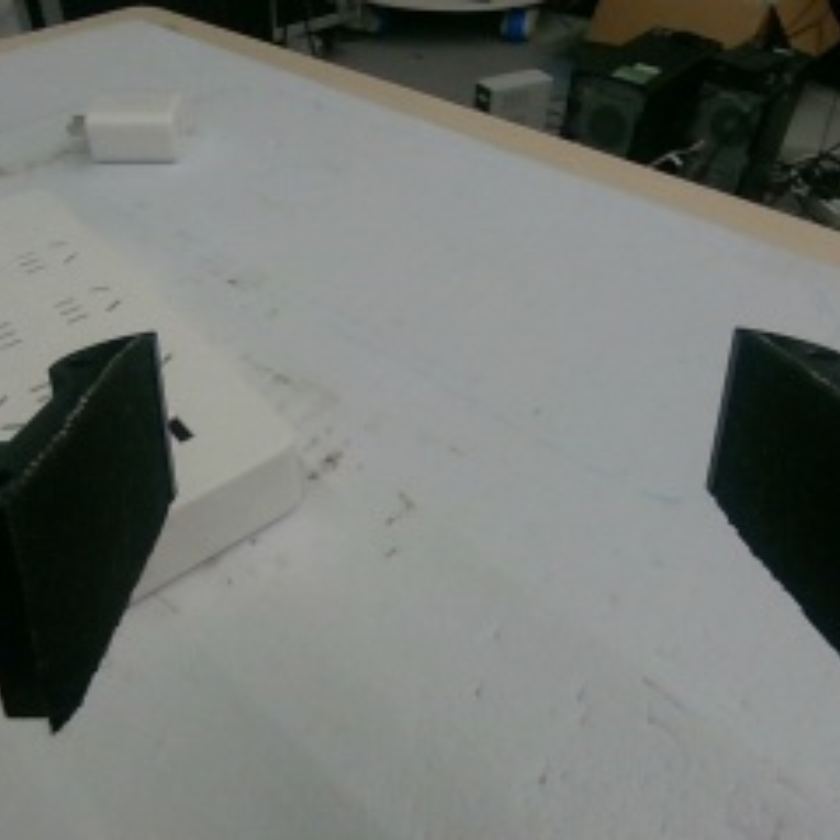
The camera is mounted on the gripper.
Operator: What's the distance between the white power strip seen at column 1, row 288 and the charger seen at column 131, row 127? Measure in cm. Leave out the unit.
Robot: 17.8
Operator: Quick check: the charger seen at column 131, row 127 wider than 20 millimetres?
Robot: yes
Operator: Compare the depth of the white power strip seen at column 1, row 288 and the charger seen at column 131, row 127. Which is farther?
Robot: charger
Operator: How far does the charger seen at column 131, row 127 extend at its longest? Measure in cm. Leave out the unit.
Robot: 6.6
